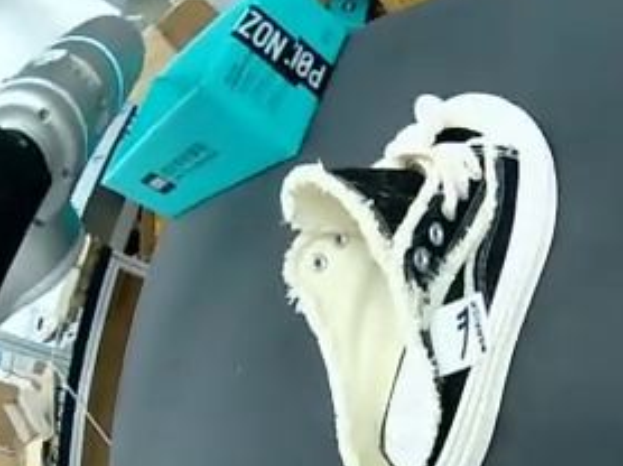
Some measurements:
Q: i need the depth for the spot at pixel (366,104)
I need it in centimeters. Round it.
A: About 50cm
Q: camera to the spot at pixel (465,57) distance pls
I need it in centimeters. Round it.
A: About 42cm
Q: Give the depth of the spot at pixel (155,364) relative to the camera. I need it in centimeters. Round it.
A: About 62cm
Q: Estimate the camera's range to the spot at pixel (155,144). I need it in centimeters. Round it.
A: About 58cm
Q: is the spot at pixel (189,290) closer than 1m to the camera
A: Yes
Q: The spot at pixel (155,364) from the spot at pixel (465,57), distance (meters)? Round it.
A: About 0.53m
